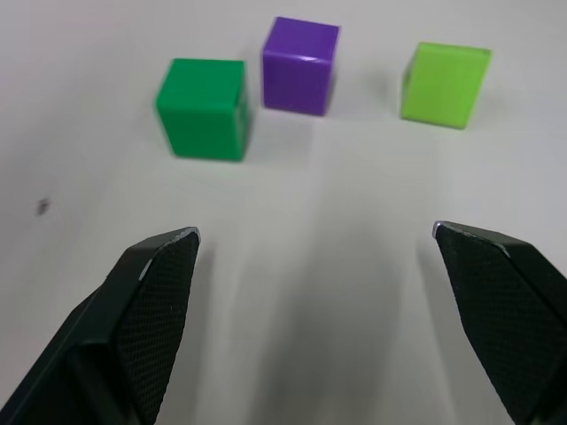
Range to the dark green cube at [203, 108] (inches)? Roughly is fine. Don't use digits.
Five inches

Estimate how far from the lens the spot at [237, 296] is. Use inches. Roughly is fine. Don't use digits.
Four inches

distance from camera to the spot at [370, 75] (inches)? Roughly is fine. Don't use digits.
Seven inches

